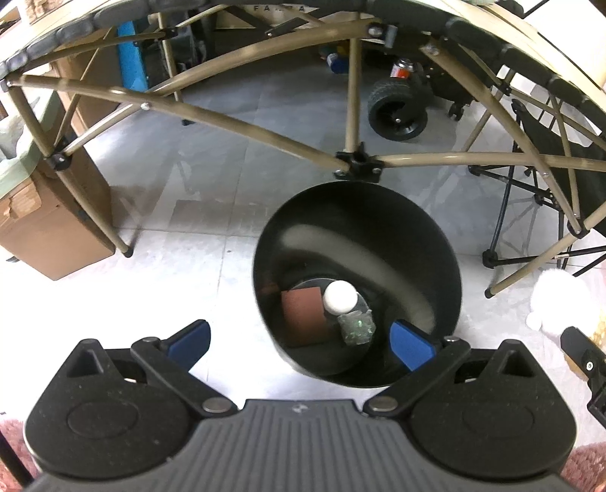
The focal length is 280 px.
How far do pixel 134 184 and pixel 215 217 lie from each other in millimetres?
259

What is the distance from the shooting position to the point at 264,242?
28.0cm

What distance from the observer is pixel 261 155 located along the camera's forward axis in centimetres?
67.4

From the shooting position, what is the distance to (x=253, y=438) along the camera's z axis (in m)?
0.05

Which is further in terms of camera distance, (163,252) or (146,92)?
(163,252)

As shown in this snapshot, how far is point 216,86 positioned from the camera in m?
0.80

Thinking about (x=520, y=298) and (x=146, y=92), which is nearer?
(x=146, y=92)

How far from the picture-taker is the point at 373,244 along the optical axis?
0.39 meters

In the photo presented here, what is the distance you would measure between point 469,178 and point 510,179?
0.653ft

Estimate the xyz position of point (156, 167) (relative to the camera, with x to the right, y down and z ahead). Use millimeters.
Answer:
(-377, -219, 639)

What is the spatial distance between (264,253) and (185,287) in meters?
0.30

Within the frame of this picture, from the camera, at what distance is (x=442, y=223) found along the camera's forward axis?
63.2 centimetres

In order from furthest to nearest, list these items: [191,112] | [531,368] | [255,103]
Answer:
[255,103], [191,112], [531,368]

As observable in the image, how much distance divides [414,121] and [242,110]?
1.620ft

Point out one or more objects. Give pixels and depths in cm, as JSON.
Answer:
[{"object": "white cap", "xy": [339, 295], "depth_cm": 49.6}]

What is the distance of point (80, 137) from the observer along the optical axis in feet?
0.80

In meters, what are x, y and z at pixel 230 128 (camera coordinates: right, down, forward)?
(-0.063, -0.109, 0.227)

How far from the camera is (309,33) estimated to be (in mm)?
155
